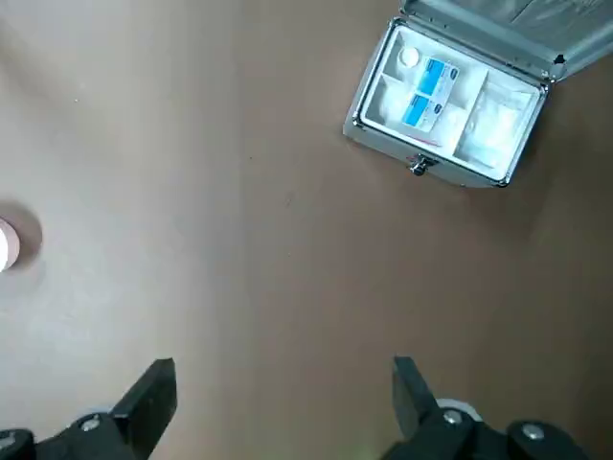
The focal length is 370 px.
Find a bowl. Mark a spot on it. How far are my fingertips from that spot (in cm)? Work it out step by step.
Where the fingertips would meet: pixel (287, 361), depth ≈ 15.6 cm
Bowl: pixel (8, 245), depth ≈ 59.4 cm
Forward = object depth - fingertip depth = 59.4 - 15.6 = 43.8 cm
Right of the fingertips ≈ -47.6 cm
Down from the fingertips ≈ -3.2 cm
Total distance = √(forward² + right² + down²) = √(43.8² + (-47.6)² + (-3.2)²) = 64.8 cm
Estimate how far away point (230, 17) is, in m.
0.61
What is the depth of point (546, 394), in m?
0.71
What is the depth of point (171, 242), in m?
0.64
